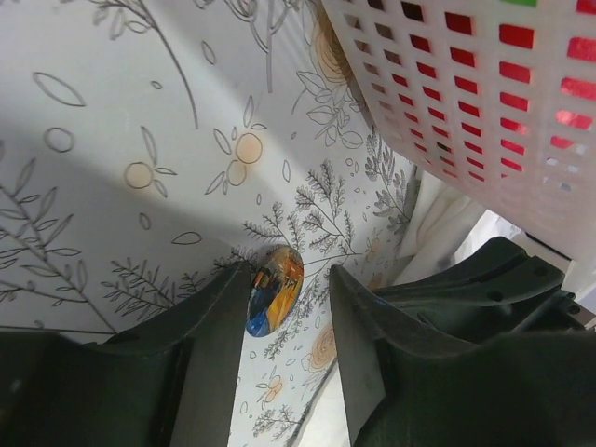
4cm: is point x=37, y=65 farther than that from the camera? Yep
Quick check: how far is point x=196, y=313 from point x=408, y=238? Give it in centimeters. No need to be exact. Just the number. 21
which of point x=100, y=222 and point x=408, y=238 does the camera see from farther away point x=408, y=238
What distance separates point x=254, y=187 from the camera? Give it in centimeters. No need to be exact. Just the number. 14
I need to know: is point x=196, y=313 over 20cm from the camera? Nope
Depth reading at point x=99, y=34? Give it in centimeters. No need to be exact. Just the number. 9
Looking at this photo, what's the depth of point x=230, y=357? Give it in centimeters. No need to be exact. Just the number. 10
